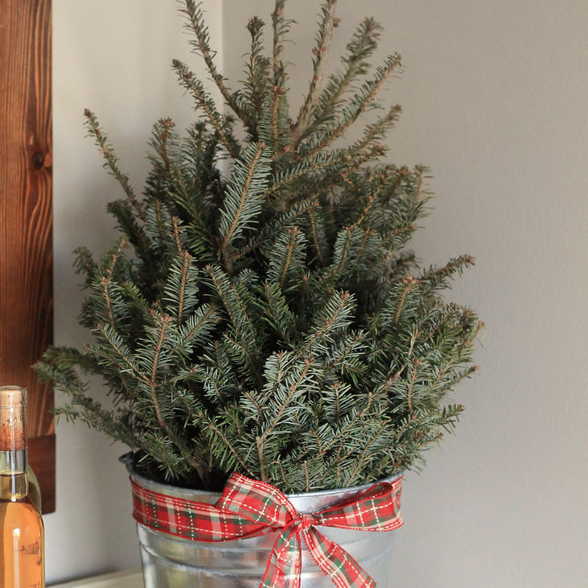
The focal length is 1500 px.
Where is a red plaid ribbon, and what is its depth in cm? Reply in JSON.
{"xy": [291, 527], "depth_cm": 117.8}
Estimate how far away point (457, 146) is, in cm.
134.6
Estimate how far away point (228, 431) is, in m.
1.17
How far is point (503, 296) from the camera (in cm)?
131.1
